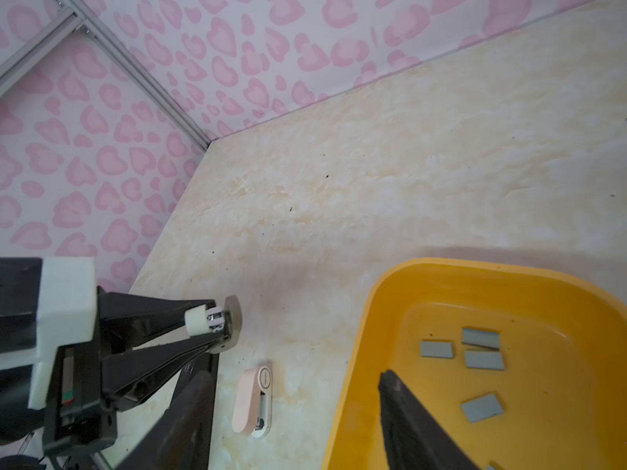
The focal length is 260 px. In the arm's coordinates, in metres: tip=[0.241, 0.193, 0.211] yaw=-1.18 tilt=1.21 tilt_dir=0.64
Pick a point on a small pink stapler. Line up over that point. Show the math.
Small pink stapler: pixel (252, 415)
Going straight down, the gripper lands at: (416, 426)
Error right in the image ≈ -0.158 m
Error up in the image ≈ 0.014 m
Image right, in the arm's axes = (cos(yaw), sin(yaw)) = (cos(-1.18), sin(-1.18)) = (0.381, -0.925)
Image up, in the arm's axes = (-sin(yaw), cos(yaw)) = (0.925, 0.381)
Move = error right · image right + error up · image up = -0.158 · (0.381, -0.925) + 0.014 · (0.925, 0.381) = (-0.047, 0.151) m
Goal = tip + move = (0.241, 0.193) + (-0.047, 0.151) = (0.194, 0.344) m
Length of the move = √((-0.047)² + 0.151²) = 0.158 m
Lined up already (within 0.02 m)? 0.158 ≥ 0.02, so no
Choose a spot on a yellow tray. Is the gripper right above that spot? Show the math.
Yellow tray: pixel (581, 389)
Going straight down, the gripper lands at: (416, 426)
Error right in the image ≈ 0.117 m
Error up in the image ≈ 0.016 m
Image right, in the arm's axes = (cos(yaw), sin(yaw)) = (cos(-1.18), sin(-1.18)) = (0.381, -0.925)
Image up, in the arm's axes = (-sin(yaw), cos(yaw)) = (0.925, 0.381)
Move = error right · image right + error up · image up = 0.117 · (0.381, -0.925) + 0.016 · (0.925, 0.381) = (0.059, -0.102) m
Goal = tip + move = (0.241, 0.193) + (0.059, -0.102) = (0.300, 0.091) m
Length of the move = √(0.059² + (-0.102)²) = 0.118 m
Lined up (within 0.02 m)? 0.118 ≥ 0.02, so no
